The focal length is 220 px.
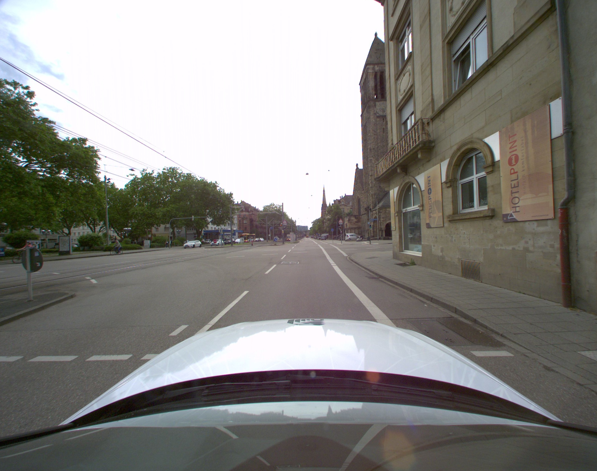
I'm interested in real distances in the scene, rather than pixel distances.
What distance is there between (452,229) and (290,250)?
17.1 meters

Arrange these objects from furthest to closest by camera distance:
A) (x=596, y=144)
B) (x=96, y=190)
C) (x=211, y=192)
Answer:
(x=211, y=192), (x=96, y=190), (x=596, y=144)

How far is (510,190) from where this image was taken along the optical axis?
517 cm

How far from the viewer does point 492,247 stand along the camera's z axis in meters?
5.77

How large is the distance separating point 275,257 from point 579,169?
14.8m

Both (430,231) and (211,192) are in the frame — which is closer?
(430,231)

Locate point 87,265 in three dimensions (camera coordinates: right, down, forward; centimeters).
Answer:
(-1446, 205, 1501)

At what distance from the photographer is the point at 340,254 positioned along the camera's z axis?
1740 cm

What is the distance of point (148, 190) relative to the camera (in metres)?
62.0

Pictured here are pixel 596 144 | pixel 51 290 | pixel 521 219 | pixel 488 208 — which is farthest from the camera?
pixel 51 290

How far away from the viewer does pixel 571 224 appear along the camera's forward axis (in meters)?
4.04

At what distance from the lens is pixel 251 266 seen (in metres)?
12.0

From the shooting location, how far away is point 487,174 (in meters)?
5.82

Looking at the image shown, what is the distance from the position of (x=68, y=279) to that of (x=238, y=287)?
7983mm

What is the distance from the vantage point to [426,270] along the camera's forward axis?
27.6ft

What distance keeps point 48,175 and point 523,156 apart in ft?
149

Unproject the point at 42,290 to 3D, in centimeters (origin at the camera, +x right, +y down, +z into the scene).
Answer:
(-832, 177, 715)

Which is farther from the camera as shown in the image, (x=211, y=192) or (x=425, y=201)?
(x=211, y=192)

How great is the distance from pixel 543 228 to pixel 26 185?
34.3m

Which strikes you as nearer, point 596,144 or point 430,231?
point 596,144

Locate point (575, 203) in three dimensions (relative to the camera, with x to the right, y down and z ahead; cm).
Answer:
(484, -54, 397)

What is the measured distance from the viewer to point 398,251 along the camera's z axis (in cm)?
1176

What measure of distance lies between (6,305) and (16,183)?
81.0 ft
